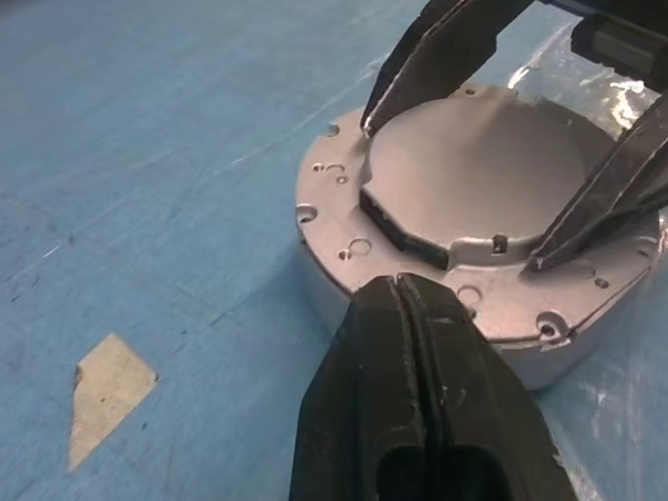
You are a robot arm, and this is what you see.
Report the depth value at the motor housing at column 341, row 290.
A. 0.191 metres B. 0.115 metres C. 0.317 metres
B
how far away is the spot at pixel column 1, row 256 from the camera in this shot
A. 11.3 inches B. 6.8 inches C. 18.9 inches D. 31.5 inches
B
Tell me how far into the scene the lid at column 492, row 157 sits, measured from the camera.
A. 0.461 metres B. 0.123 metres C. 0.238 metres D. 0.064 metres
B
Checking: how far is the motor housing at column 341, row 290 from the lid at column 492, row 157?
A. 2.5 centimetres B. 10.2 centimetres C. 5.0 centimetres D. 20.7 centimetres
C
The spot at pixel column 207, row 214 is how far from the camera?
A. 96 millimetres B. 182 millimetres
B
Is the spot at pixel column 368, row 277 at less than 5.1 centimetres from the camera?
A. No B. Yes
A
